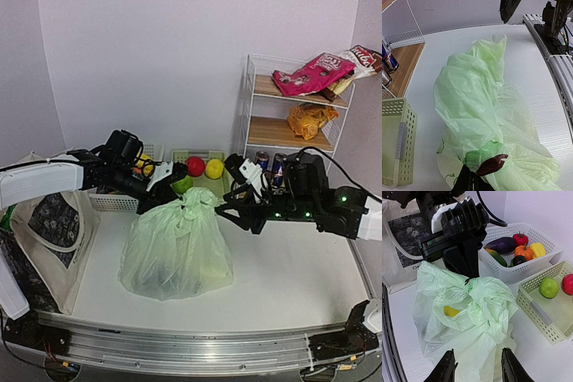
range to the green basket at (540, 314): 329 millimeters.
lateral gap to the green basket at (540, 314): 166 millimeters to the right.
